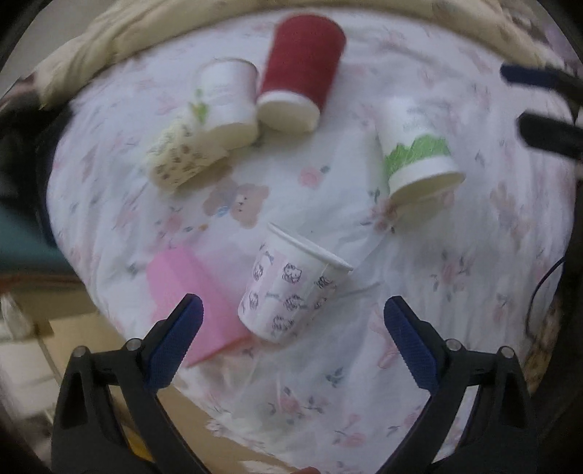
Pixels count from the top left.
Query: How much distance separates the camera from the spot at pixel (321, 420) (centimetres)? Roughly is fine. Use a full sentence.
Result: The camera sees the spot at pixel (321, 420) at a depth of 16 centimetres.
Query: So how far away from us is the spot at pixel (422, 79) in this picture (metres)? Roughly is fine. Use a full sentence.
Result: Along the camera's viewing axis, the spot at pixel (422, 79) is 0.20 metres out.
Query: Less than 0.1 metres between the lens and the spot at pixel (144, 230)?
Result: No
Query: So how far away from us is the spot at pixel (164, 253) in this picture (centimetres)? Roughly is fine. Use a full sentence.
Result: The spot at pixel (164, 253) has a depth from the camera of 17 centimetres.
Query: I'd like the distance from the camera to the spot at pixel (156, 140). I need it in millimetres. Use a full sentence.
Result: The camera sees the spot at pixel (156, 140) at a depth of 164 millimetres.
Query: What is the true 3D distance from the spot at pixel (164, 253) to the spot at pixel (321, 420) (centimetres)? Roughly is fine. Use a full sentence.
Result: The distance separating the spot at pixel (164, 253) and the spot at pixel (321, 420) is roughly 22 centimetres.
